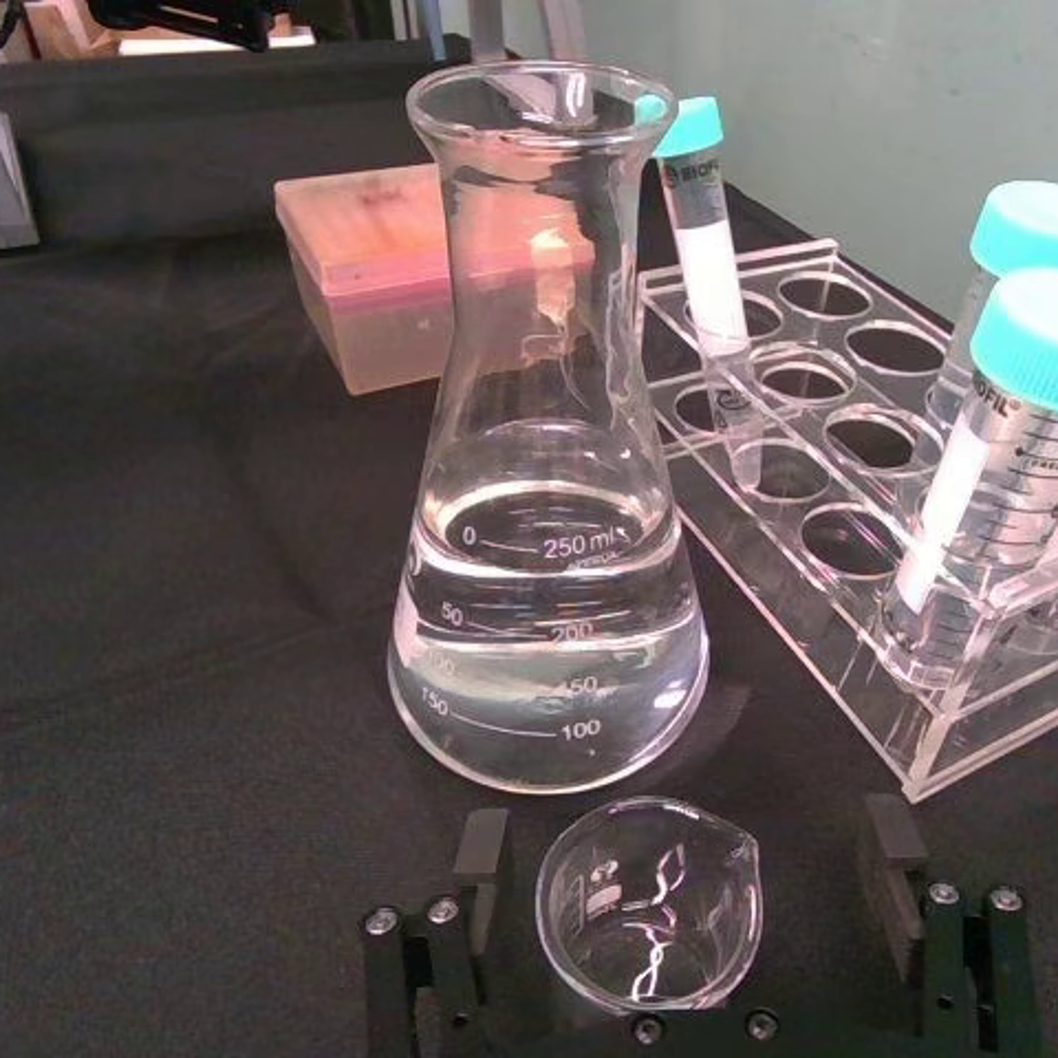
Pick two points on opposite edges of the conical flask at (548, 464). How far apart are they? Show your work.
Physical size: about 15.7 cm
Endpoints: (548, 60), (548, 794)
Size in the image = 794 - 60 = 734 px
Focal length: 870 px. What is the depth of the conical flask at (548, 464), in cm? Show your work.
Depth = focal length * physical size / size in the image = 870 * 15.7 / 734 = 18.6 cm
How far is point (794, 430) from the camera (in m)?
0.220
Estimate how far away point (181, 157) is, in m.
0.492
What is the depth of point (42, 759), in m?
0.212
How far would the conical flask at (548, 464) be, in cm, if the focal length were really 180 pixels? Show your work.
Depth = focal length * physical size / size in the image = 180 * 15.7 / 734 = 3.9 cm
